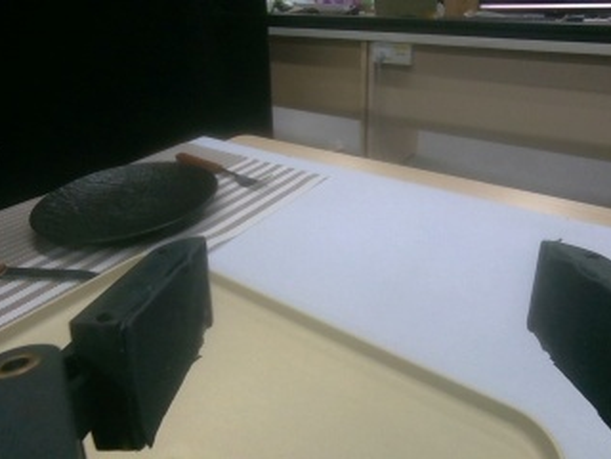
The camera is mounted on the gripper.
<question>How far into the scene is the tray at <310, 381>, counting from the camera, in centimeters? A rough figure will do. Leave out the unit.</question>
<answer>29</answer>
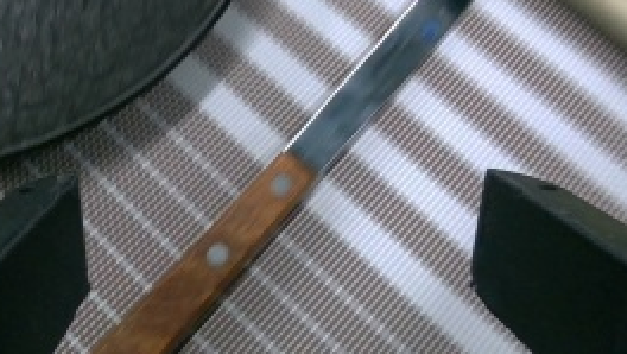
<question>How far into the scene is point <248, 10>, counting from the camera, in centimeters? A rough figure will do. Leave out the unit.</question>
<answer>18</answer>
